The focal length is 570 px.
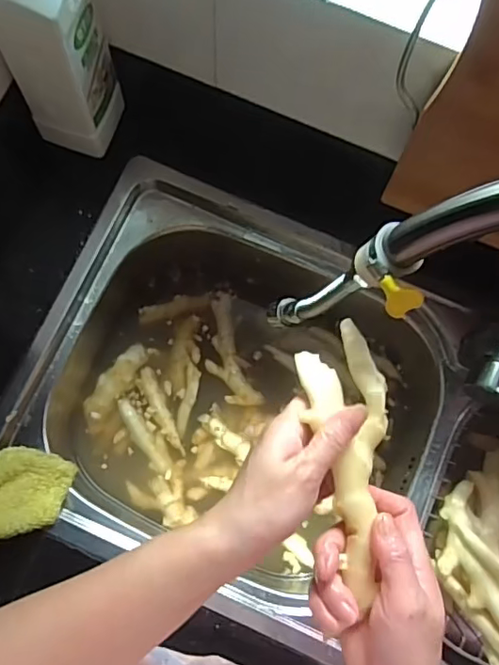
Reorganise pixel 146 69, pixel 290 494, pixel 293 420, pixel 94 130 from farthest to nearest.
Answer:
pixel 146 69 > pixel 94 130 > pixel 293 420 > pixel 290 494

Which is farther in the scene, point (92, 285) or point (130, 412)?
point (130, 412)

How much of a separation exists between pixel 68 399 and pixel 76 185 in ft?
0.83

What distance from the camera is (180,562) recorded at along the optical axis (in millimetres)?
315

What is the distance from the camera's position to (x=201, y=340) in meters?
0.72

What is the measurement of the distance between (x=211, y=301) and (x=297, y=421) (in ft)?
1.31

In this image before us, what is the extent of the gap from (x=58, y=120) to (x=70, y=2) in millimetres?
141

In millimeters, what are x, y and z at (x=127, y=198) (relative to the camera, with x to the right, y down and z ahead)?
(-137, -148, 642)

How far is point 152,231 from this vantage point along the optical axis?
2.149 ft

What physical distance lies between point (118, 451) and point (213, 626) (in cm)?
24.4

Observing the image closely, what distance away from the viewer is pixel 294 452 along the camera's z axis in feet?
1.11

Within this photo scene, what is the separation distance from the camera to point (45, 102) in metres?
0.58

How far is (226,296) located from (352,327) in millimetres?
382

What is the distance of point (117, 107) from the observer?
2.055 ft

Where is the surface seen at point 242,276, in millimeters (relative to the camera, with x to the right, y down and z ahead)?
(-10, -71, 741)

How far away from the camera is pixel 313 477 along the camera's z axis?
32.9 centimetres

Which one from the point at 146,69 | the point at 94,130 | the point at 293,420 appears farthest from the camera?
the point at 146,69

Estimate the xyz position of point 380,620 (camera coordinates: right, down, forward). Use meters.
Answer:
(0.078, 0.172, 0.326)

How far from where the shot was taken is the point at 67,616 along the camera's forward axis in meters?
0.30

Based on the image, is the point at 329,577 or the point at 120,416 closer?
the point at 329,577

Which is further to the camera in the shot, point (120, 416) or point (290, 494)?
point (120, 416)

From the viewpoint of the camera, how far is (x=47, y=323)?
593 millimetres

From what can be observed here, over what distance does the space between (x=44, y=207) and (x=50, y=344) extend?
16.9cm
